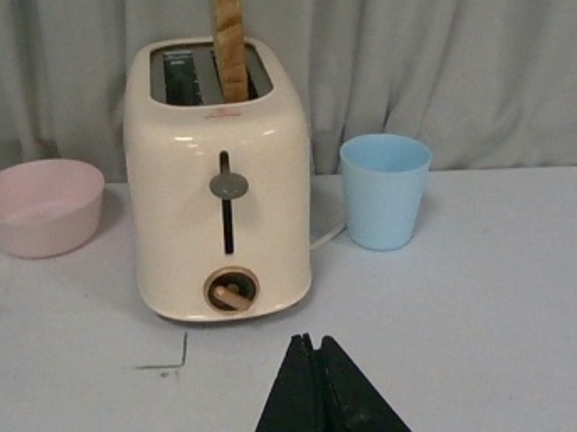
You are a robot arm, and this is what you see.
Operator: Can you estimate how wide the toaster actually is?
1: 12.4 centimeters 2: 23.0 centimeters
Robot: 1
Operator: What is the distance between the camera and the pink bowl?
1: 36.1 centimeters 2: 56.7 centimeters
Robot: 2
